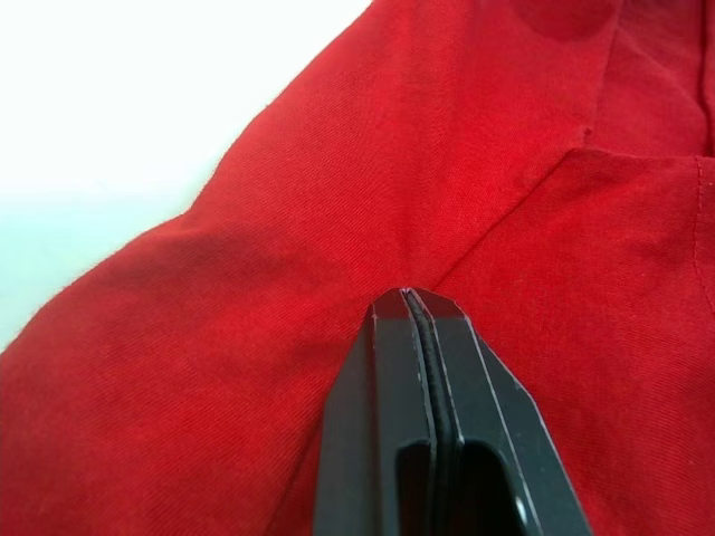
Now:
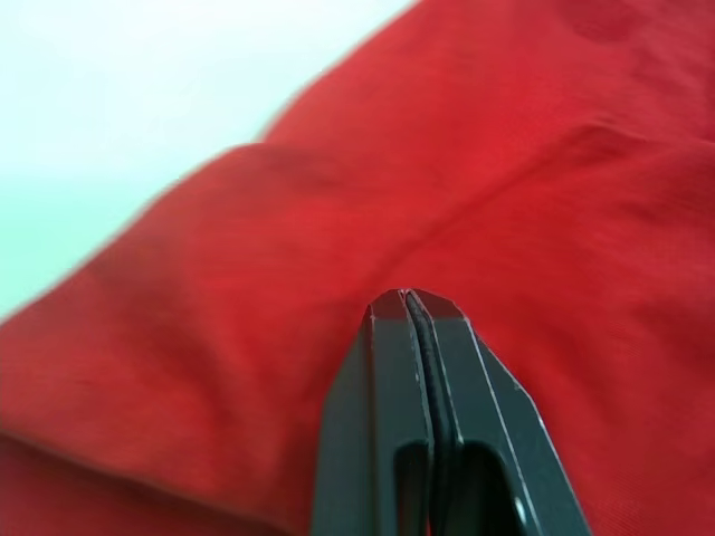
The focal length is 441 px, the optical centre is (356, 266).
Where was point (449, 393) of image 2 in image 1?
on the gripper
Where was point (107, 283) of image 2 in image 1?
out of view
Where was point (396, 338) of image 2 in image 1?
on the gripper
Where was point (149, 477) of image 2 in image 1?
out of view
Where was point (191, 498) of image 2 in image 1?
out of view
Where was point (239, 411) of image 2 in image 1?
out of view
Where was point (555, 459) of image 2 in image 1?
on the gripper
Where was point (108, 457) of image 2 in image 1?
out of view
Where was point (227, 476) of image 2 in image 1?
out of view
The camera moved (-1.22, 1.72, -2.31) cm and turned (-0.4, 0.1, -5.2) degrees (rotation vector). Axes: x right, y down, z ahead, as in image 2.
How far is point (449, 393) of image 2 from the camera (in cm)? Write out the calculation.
Same point in image 1: it moves with the camera, so can't triangulate
Depth: about 6.1 cm
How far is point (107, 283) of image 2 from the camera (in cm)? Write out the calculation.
Same point in image 1: out of view, so can't triangulate
Depth: about 8.8 cm
